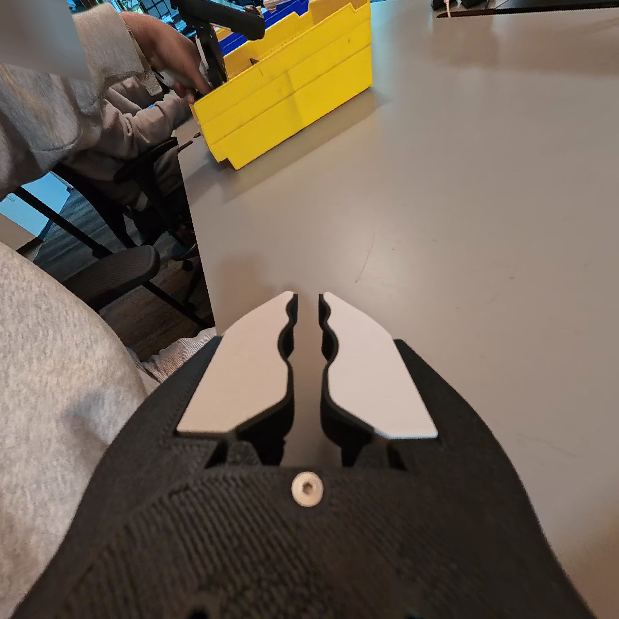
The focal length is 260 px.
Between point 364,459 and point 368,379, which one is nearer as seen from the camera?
point 364,459

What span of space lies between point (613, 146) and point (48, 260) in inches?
158.37

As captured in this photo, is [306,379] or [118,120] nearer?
[306,379]

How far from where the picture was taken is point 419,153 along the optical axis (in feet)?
0.944

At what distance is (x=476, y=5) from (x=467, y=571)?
771 mm

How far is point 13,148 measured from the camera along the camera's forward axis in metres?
0.309

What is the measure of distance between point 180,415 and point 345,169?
1.094ft

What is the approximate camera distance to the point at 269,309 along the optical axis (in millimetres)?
111

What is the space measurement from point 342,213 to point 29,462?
314 mm

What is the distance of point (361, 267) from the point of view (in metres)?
0.227

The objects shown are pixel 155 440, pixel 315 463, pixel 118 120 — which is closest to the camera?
pixel 155 440

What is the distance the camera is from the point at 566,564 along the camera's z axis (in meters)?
0.104

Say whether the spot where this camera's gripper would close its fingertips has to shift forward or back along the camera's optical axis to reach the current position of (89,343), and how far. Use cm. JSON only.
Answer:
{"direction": "forward", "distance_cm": 9.0}

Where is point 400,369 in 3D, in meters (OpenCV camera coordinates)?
(0.029, 0.019, 0.083)

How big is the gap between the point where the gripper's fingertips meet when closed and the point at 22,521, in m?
0.206

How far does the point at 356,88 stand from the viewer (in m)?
0.421

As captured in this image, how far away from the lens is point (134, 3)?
4141mm

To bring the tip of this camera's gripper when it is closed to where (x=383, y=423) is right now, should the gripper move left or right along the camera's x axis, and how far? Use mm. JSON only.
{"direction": "right", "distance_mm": 19}

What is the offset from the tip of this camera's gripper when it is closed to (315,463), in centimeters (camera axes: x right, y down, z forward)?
(0.4, 9.9, 1.1)

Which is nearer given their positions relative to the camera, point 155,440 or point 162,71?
point 155,440

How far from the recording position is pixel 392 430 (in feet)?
0.215

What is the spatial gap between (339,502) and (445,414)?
1.51 inches

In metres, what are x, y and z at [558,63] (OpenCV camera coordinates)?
(0.276, -0.273, 0.288)

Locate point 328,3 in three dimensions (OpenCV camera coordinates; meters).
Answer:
(0.031, -0.504, 0.428)

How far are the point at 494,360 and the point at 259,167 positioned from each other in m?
0.410

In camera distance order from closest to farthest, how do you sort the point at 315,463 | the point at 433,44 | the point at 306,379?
1. the point at 315,463
2. the point at 306,379
3. the point at 433,44

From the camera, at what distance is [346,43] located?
36.9cm
